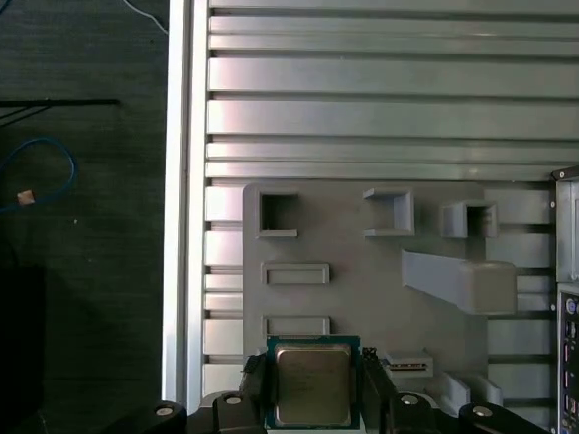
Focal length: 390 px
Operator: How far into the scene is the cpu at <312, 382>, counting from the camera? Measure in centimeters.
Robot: 14.9cm
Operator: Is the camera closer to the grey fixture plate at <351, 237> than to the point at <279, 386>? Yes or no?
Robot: no
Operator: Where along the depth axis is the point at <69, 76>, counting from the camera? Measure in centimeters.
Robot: 121.7cm
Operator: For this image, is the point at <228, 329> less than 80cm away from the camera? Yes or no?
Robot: yes
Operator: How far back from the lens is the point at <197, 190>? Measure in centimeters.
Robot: 35.6cm
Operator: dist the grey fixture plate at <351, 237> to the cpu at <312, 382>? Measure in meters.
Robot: 0.210m
